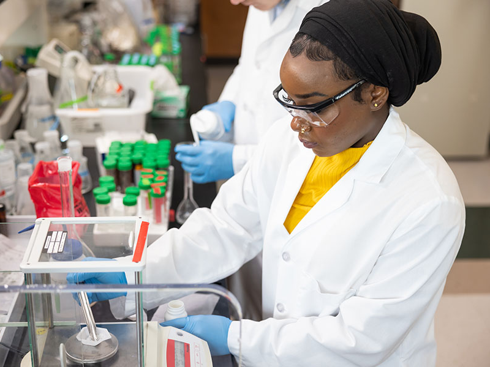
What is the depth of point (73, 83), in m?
2.73
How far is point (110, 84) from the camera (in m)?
2.67
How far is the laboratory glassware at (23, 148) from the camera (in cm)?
233.0
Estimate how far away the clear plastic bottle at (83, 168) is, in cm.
215.2
